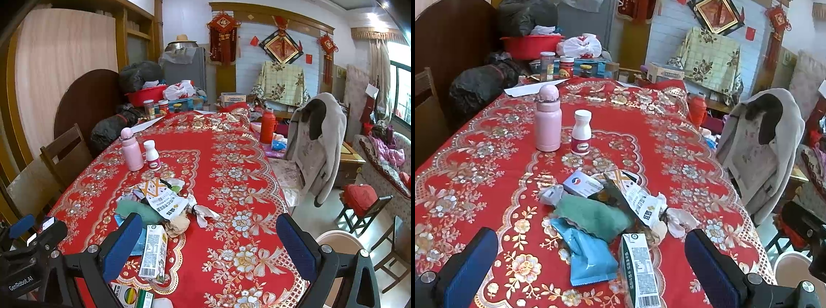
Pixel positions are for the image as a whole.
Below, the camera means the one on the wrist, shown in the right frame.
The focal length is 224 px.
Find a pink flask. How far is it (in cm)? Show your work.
Pixel: (548, 123)
Edge pixels: (534, 118), (562, 118)
Apparent size = 562 - 534 = 28 px
Physical size ≈ 6.7 cm
Depth = focal length * physical size / apparent size = 224 * 6.7 / 28 = 53.6 cm
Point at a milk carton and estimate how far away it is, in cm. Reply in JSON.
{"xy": [639, 275], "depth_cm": 26.3}
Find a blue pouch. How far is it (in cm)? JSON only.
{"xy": [589, 255], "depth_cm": 30.3}
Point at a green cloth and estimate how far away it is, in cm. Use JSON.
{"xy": [590, 214], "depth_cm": 34.5}
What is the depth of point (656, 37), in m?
2.421
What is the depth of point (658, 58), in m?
2.571
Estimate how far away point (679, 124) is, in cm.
82.8
